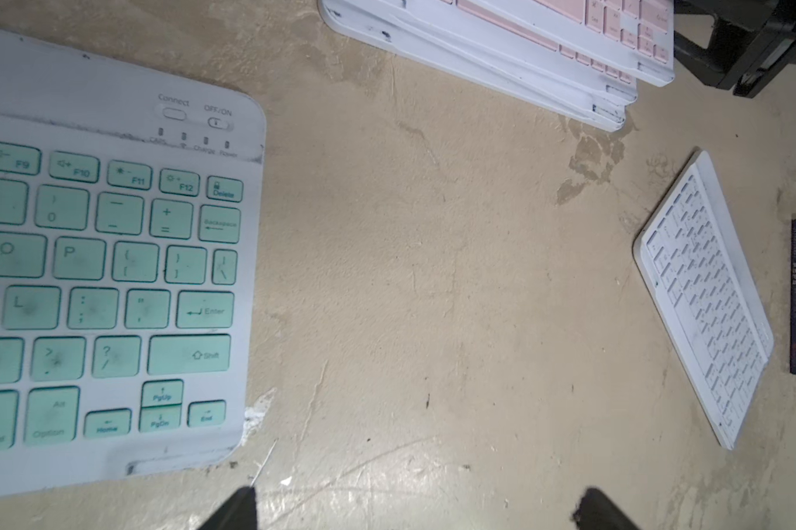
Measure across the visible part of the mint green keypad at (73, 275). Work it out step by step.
Physical size ≈ 14.8 cm
Endpoints: (73, 49), (73, 484)
Apparent size = 484 − 49 = 435 px
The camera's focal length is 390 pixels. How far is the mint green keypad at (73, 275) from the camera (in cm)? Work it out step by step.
Distance from the camera = focal length × physical size ÷ apparent size = 390 × 14.8 ÷ 435 = 13.3 cm
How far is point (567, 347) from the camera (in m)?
0.27
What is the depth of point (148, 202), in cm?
15.2
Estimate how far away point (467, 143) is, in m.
0.23
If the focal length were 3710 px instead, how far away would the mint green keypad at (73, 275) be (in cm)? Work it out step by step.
Distance from the camera = focal length × physical size ÷ apparent size = 3710 × 14.8 ÷ 435 = 126.2 cm
